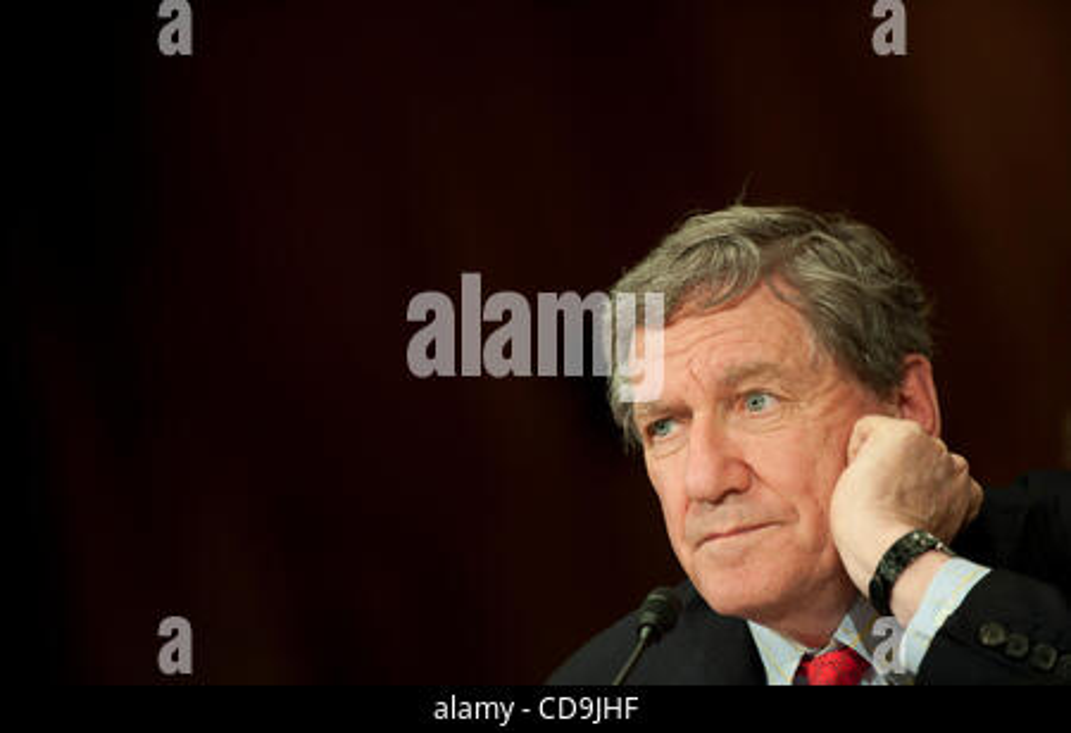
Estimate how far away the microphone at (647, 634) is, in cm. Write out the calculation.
Opposite edges: (674, 589), (612, 685)
Actual size across the line of sight ≈ 19.5 cm
Size in pixels = √((674 - 612)² + (685 - 589)²) = 114 px
Focal length ≈ 2430 px
Distance from the camera = focal length · actual size / size in pixels = 2430 · 19.5 / 114 = 415.7 cm
